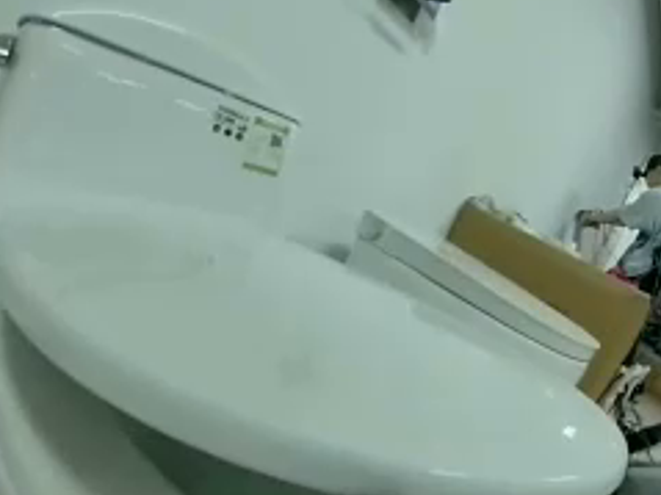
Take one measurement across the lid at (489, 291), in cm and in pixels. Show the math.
True size ≈ 65.0 cm
Edges: (364, 216), (594, 354)
Size in the image = √((594 - 364)² + (354 - 216)²) = 268 px
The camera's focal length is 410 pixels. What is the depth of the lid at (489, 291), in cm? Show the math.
Depth = focal length × true size / size in the image = 410 × 65.0 / 268 = 99.4 cm
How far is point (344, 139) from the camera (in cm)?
105.9
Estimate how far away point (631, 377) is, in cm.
152.5
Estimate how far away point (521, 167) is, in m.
1.93
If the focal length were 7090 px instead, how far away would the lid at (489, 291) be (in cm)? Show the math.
Depth = focal length × true size / size in the image = 7090 × 65.0 / 268 = 1719.6 cm
